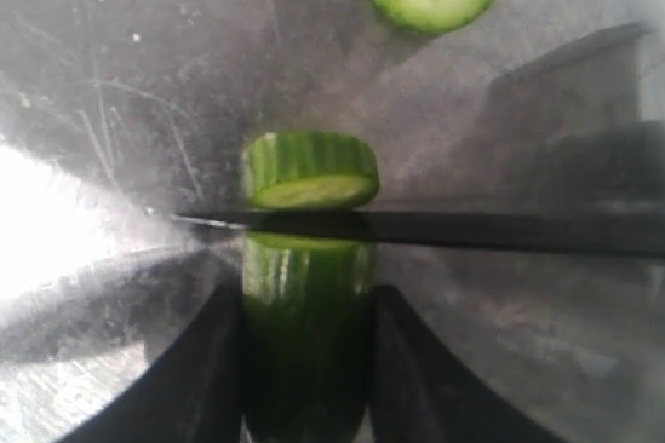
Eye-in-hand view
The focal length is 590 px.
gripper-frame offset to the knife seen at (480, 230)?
The move is 3.7 cm to the right, 1.5 cm up and 1.4 cm forward.
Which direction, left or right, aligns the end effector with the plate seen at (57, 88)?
Left, I think.
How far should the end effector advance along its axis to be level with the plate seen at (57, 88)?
Close to 1.1 cm.
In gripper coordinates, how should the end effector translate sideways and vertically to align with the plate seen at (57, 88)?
To line the gripper up with the plate seen at (57, 88) in its own frame, it should move 4.7 cm to the left and 4.6 cm up.
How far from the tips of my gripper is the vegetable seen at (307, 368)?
I estimate 1.9 cm.
